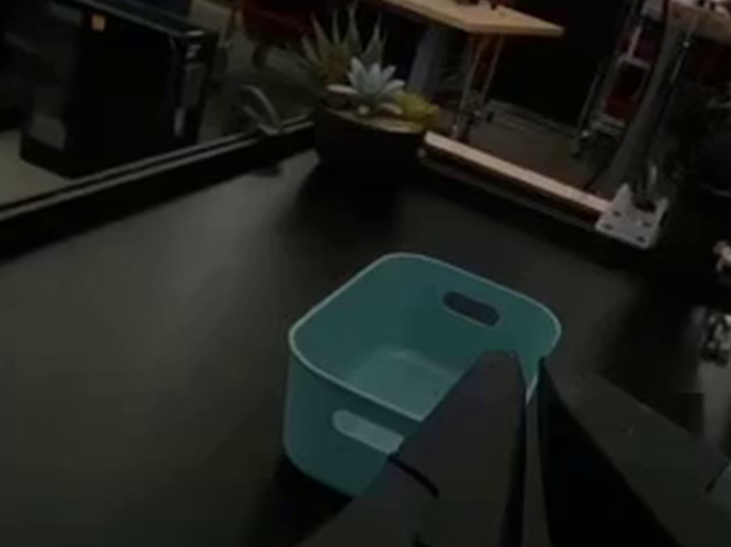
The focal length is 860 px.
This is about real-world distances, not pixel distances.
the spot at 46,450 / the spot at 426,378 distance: 200 millimeters
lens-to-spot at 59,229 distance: 545 millimeters
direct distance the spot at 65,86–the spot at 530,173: 2187 millimeters
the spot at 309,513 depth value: 373 millimeters
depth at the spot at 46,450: 371 millimeters
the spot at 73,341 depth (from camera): 446 millimeters
